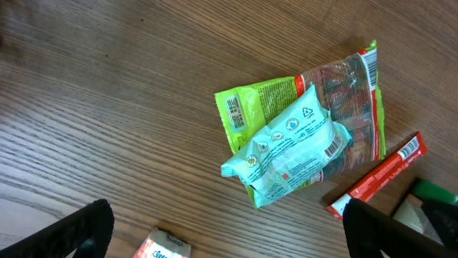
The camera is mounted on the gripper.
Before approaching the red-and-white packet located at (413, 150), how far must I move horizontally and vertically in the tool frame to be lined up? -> right by 23.6 cm, down by 8.1 cm
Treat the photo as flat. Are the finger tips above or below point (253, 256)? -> above
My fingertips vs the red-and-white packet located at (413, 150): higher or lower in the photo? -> lower
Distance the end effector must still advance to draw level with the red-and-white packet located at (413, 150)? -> 18.3 cm
